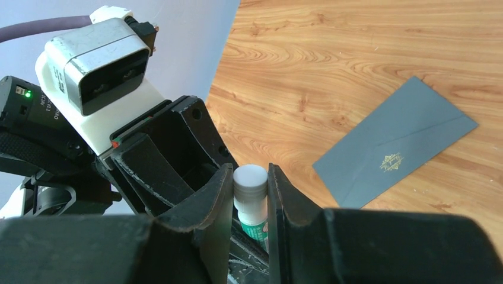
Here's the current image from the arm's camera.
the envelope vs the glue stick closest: the glue stick
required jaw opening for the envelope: 11 cm
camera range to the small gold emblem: 39 cm
